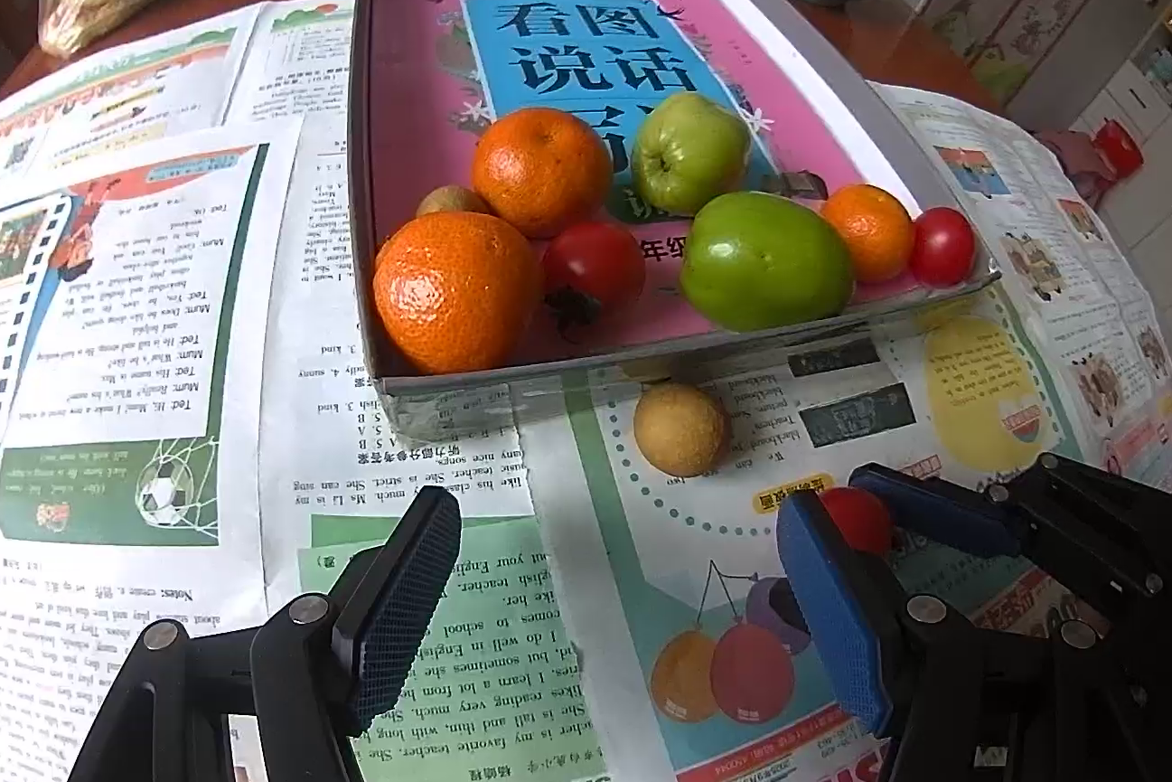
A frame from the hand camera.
Of the small brown fruit near (682,427) and the tray near (482,19), the camera is farther from the tray.
